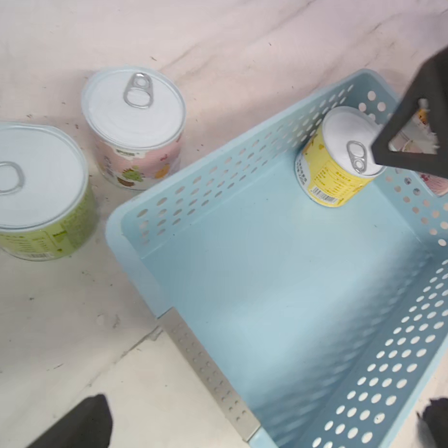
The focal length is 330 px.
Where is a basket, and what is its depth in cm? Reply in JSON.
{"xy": [309, 303], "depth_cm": 30.7}
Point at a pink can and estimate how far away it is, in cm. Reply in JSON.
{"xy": [131, 101], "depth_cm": 25.4}
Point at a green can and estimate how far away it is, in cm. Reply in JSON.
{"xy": [18, 188], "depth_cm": 20.4}
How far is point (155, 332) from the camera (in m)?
0.257
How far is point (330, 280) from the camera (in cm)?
32.3
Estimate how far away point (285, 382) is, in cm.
27.5
